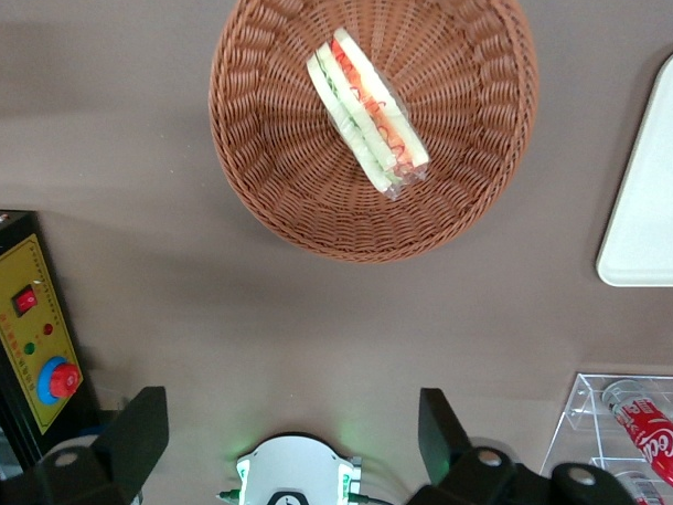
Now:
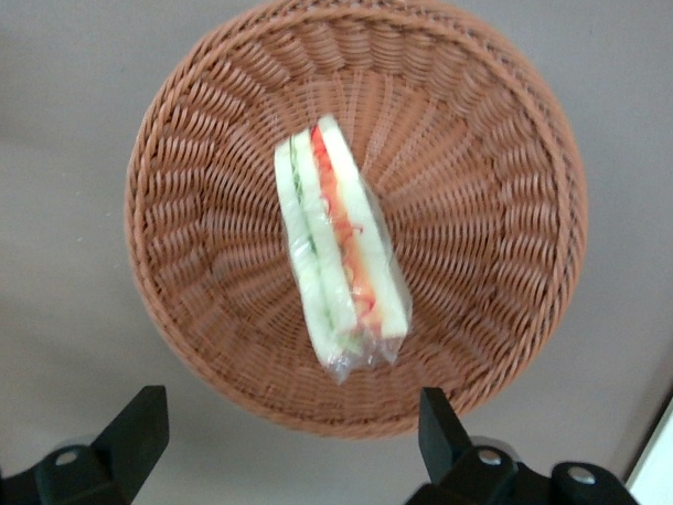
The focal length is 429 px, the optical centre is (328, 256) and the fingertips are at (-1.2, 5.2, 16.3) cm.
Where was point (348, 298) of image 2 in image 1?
[387, 148]
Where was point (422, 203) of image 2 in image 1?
[418, 77]
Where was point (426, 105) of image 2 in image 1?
[408, 0]
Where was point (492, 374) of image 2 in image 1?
[490, 187]
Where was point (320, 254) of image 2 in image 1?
[361, 127]
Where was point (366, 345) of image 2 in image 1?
[405, 174]
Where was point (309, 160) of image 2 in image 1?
[334, 65]
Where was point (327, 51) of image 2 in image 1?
out of view
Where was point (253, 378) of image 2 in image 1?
[326, 234]
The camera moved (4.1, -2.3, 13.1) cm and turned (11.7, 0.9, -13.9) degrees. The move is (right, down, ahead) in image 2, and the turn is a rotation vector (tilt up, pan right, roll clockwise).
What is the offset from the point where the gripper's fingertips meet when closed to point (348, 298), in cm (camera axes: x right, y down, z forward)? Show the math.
Same point in image 1: (387, 148)
Lens distortion: small
With the camera's turn undone = (387, 148) rotated by (-11.7, -0.9, 13.9) degrees = (392, 253)
Parallax in y = 253 - 298 = -45 px
Pixels from centre = 253 - 256 = -3 px
Depth = (focal length · move down - pixels from centre · move ahead) / parallax = (429 · (-2.3) - (-3) · 13.1) / (-45) = (-986.7 - (-39.3)) / (-45) = -947.4 / (-45) = 21.1 cm
Right of the camera = (x - centre x) · depth / focal length = (348 - 328) · 21.1 / 429 = 1.0 cm
Down from the camera = (y - centre y) · depth / focal length = (298 - 256) · 21.1 / 429 = 2.1 cm
From the fingertips = (right, down, depth) - fingertips = (1.0, 2.1, 21.1) - (-1.2, 5.2, 16.3) = (2.2, -3.1, 4.8) cm
Between the fingers? no
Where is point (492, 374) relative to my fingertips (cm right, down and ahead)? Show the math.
Same point in image 1: (490, 187)
Lens distortion: small
With the camera's turn undone = (490, 187) rotated by (-11.7, -0.9, 13.9) degrees = (483, 314)
Parallax in y = 314 - 374 = -60 px
Pixels from centre = 314 - 256 = 58 px
Depth = (focal length · move down - pixels from centre · move ahead) / parallax = (429 · (-2.3) - 58 · 13.1) / (-60) = (-986.7 - 759.8) / (-60) = -1746.5 / (-60) = 29.1 cm
Right of the camera = (x - centre x) · depth / focal length = (492 - 328) · 29.1 / 429 = 11.1 cm
Down from the camera = (y - centre y) · depth / focal length = (374 - 256) · 29.1 / 429 = 8.0 cm
From the fingertips = (right, down, depth) - fingertips = (11.1, 8.0, 29.1) - (-1.2, 5.2, 16.3) = (12.3, 2.8, 12.8) cm
Between the fingers? no
